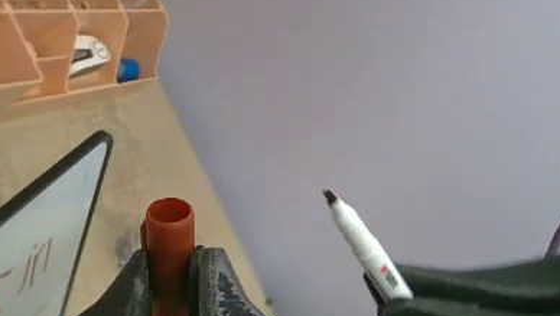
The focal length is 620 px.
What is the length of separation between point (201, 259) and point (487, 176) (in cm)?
65.1

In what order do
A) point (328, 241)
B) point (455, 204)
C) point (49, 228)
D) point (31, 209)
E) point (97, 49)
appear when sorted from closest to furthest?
point (31, 209)
point (49, 228)
point (97, 49)
point (455, 204)
point (328, 241)

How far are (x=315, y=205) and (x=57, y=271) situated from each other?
47.6 centimetres

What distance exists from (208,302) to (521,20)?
666mm

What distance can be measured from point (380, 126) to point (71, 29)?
38.5 cm

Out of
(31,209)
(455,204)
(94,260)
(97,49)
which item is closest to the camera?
(31,209)

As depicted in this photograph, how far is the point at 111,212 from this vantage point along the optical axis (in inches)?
24.20

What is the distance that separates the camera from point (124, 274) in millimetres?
117

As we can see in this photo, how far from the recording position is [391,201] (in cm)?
77.5

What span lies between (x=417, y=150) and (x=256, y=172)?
0.211 metres

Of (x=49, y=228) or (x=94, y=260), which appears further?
(x=94, y=260)

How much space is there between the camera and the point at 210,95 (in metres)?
0.834

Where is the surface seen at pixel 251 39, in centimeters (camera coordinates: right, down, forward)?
(-3.9, -15.2, 79.9)

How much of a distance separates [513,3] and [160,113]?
1.376ft

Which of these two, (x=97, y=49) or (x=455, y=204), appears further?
(x=455, y=204)

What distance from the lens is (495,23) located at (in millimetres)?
698

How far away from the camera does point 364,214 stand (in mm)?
791

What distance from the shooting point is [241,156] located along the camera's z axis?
32.80 inches

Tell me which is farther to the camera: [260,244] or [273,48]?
[260,244]

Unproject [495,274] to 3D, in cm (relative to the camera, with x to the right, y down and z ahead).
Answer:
(9.4, 5.2, 28.4)

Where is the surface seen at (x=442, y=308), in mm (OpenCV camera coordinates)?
(62, 59, 250)

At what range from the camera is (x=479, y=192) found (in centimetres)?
73.9

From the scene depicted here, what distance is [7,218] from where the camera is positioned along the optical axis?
0.859 ft
